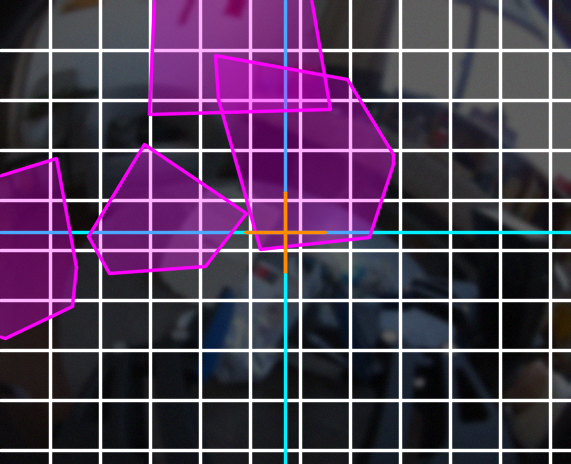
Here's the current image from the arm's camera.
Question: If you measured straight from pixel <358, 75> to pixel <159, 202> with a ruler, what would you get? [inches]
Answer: About 60.0 in apart.

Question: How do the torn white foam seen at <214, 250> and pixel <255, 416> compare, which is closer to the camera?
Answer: Pixel <255, 416> is nearer the lens.

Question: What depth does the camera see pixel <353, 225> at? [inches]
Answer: It's 15.1 in away.

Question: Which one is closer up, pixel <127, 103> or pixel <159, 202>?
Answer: Pixel <159, 202> is nearer the lens.

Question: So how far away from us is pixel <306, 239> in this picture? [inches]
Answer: Maybe 11.8 in.

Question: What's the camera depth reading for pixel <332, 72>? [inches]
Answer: It's about 50.7 in away.

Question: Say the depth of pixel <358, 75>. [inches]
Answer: 44.6 in, roughly.

